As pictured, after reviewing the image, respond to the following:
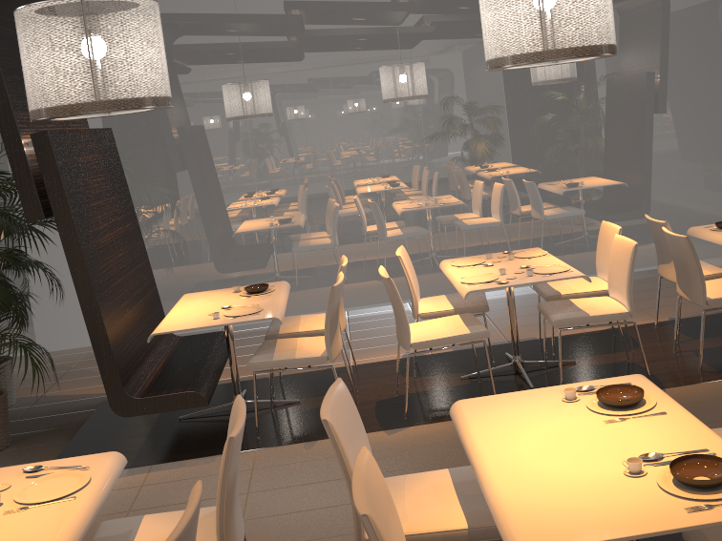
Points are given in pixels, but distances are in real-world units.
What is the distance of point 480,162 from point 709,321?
2526 millimetres

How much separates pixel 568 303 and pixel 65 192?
3164 mm

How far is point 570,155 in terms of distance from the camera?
309 inches

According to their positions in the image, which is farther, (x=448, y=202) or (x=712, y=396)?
(x=448, y=202)

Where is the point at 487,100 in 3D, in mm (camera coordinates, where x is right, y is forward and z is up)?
(1178, 7713, 1580)

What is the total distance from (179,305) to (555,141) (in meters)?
3.92

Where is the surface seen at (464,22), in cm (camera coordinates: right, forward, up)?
(95, 758, 229)

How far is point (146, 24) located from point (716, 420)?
3.55 meters

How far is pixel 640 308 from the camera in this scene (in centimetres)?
695

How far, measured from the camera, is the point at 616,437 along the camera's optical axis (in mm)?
2744

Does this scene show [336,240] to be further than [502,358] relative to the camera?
Yes

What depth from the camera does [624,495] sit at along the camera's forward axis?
2.36 meters

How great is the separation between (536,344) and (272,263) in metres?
2.71

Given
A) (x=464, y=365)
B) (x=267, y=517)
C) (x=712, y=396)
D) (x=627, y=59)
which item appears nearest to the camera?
(x=267, y=517)

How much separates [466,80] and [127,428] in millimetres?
4211

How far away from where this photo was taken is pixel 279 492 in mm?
4456

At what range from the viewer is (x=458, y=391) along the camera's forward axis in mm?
5561

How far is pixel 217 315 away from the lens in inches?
206

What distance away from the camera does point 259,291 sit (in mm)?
5849

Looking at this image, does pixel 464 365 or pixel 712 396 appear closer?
pixel 712 396

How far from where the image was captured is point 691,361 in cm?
552

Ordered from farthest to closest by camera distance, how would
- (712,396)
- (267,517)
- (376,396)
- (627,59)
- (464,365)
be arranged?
(627,59) → (464,365) → (376,396) → (712,396) → (267,517)

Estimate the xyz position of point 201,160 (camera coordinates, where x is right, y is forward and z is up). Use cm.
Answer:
(-145, 771, 100)
